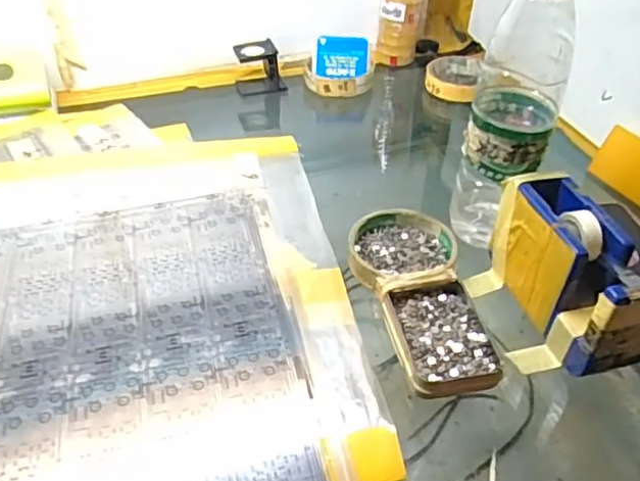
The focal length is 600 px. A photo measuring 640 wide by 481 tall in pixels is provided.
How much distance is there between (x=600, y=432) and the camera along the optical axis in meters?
0.553

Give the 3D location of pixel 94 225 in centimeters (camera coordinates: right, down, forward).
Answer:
(-18.5, -1.2, 49.8)

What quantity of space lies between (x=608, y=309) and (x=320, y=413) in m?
0.182

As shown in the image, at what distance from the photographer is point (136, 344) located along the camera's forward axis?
399 millimetres

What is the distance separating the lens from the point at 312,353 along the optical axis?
39.3 cm

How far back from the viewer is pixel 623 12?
1.870ft

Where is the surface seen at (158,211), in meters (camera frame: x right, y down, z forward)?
(-0.136, -0.024, 0.511)

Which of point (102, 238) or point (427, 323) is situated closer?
point (427, 323)

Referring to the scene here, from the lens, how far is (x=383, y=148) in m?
0.876

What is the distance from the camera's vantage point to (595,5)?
597 millimetres

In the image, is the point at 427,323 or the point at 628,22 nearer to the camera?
the point at 427,323

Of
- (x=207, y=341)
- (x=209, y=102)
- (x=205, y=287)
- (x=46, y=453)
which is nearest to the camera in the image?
(x=46, y=453)

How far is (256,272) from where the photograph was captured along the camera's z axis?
0.455 meters

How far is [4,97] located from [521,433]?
0.602m

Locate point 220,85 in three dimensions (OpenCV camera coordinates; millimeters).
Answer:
(-120, -188, 736)

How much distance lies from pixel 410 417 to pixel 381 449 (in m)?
0.240

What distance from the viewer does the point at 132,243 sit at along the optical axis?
1.571ft

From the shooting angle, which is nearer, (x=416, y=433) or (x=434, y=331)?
(x=434, y=331)

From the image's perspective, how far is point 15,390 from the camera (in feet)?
1.214

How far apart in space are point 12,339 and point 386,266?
268mm

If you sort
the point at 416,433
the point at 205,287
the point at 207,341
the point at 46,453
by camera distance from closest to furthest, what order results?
the point at 46,453, the point at 207,341, the point at 205,287, the point at 416,433

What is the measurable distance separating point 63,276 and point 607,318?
373 mm

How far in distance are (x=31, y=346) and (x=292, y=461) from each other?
0.628 ft
